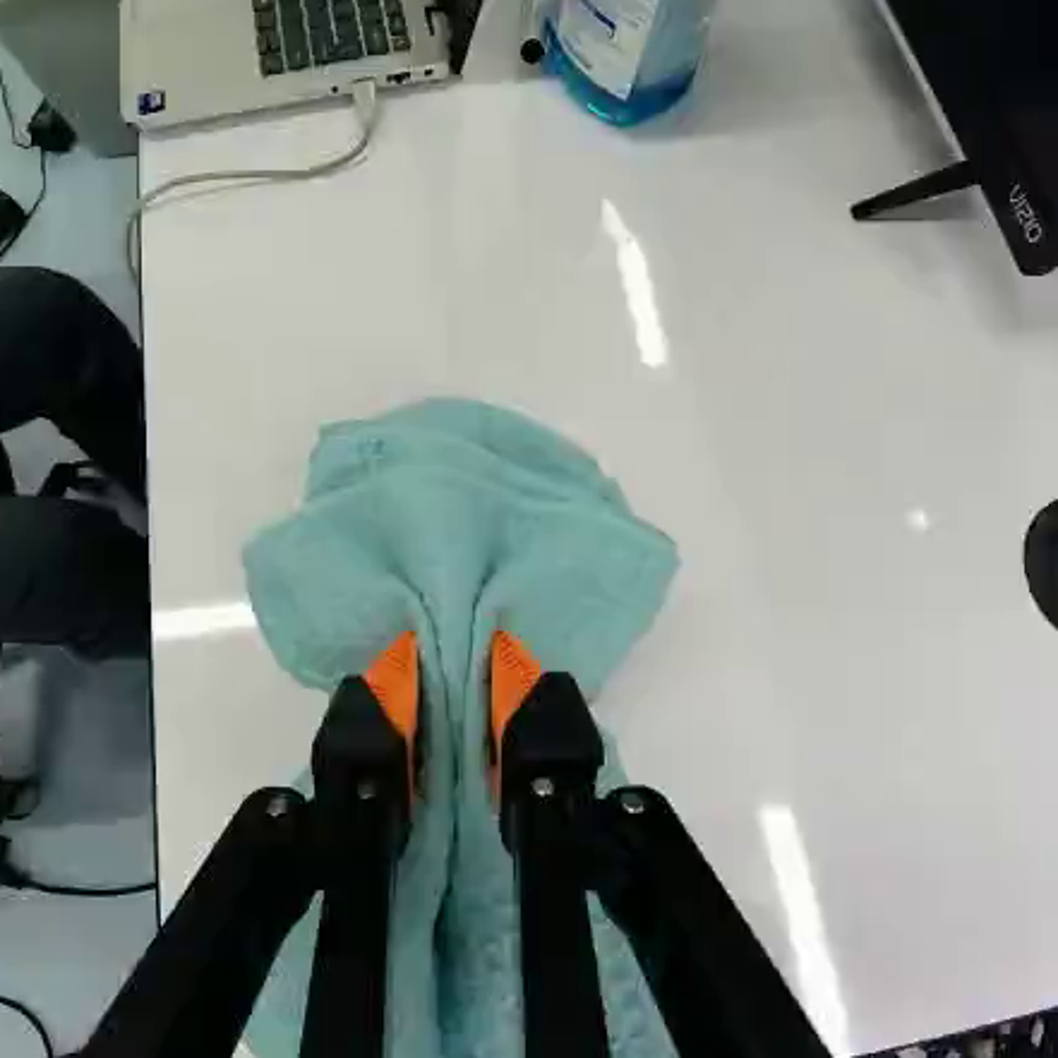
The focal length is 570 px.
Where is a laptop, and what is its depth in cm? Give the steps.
Pixel: (224, 37)
Opposite edges: (123, 44), (449, 44)
Size in the image = 449 − 123 = 326 px
Physical size ≈ 22.8 cm
Depth = focal length × physical size / size in the image = 570 × 22.8 / 326 = 39.9 cm
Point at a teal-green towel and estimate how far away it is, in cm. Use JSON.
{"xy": [454, 521], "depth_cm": 19.3}
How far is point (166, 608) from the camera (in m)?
0.305
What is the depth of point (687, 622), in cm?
29.5
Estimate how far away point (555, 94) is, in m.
0.383
